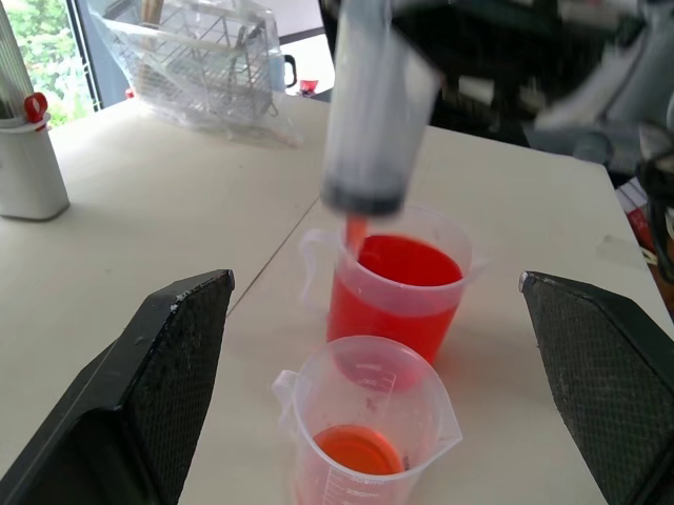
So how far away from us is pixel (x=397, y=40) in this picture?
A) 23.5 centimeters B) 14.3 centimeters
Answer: B
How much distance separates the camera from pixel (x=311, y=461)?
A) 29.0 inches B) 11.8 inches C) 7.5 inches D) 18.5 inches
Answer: C
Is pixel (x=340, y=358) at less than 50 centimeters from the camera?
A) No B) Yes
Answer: B
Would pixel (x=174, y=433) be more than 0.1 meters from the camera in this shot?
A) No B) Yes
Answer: A
